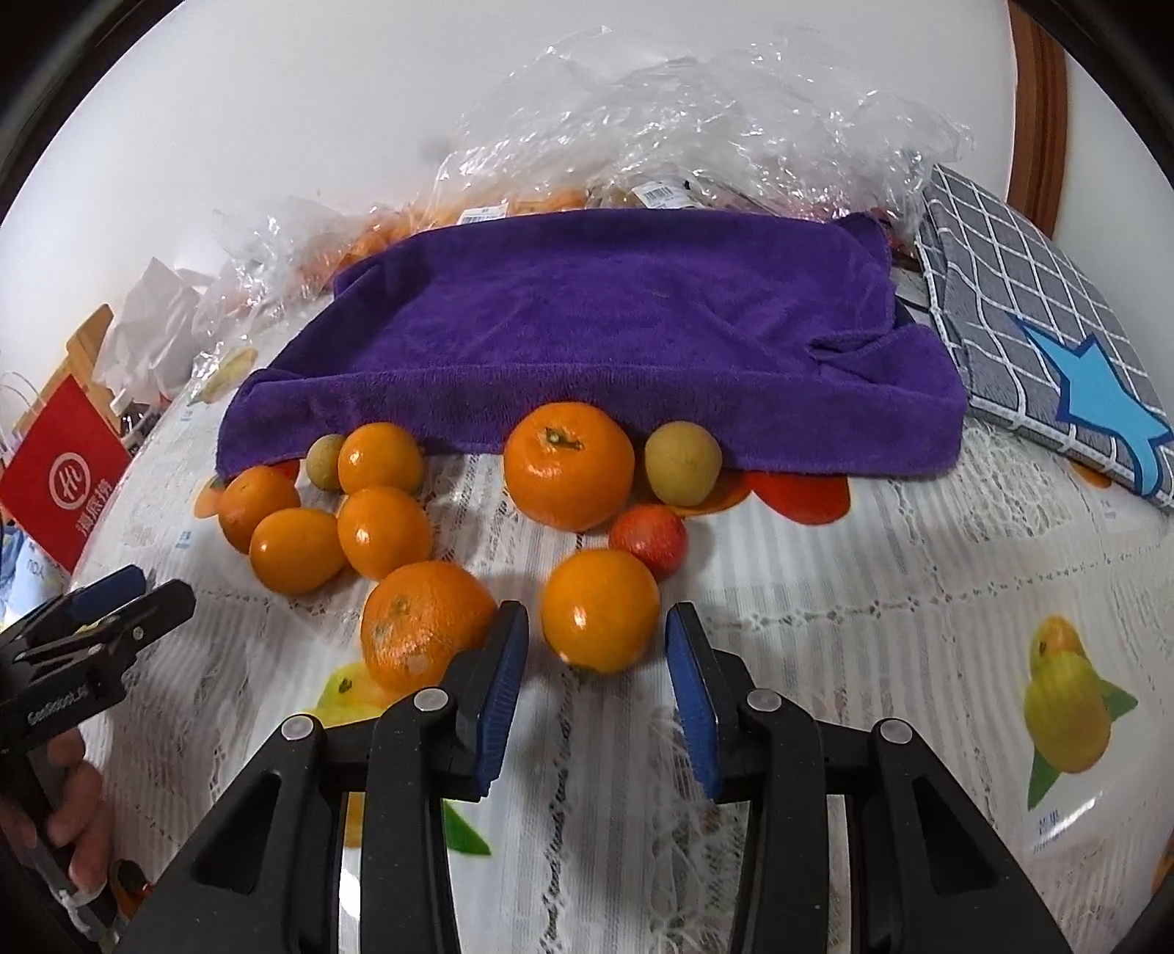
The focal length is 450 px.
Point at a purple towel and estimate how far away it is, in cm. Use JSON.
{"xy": [760, 329], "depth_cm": 20.7}
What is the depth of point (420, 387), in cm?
16.2
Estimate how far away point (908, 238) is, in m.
0.238
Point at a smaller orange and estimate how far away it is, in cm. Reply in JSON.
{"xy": [381, 455], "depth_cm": 15.2}
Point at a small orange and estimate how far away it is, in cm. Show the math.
Position in the image: (601, 601)
Edge pixels: (584, 668), (614, 550)
Apparent size = √((614 - 584)² + (668 - 550)²) = 122 px
Real size ≈ 3.2 cm
Distance = focal length · real size / apparent size = 450 · 3.2 / 122 = 11.8 cm
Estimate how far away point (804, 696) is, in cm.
10.9
